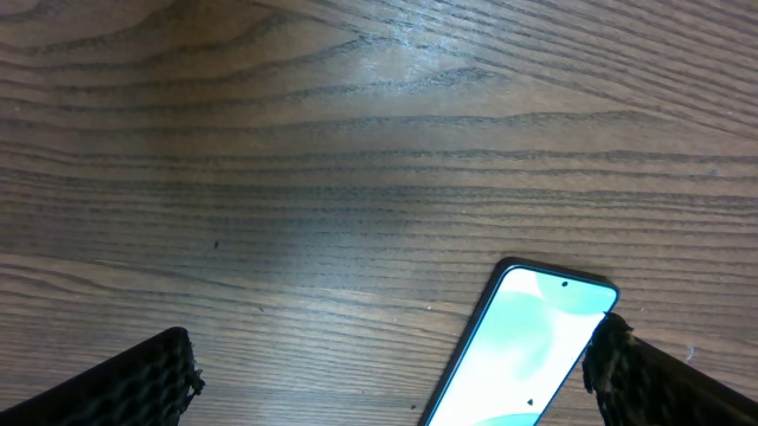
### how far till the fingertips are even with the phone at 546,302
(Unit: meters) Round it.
Roughly 0.10 meters ahead of the tips.

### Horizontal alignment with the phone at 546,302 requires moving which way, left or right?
Hmm, right.

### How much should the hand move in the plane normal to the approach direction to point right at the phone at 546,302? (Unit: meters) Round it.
It's 0.09 meters to the right and 0.06 meters down in the gripper's frame.

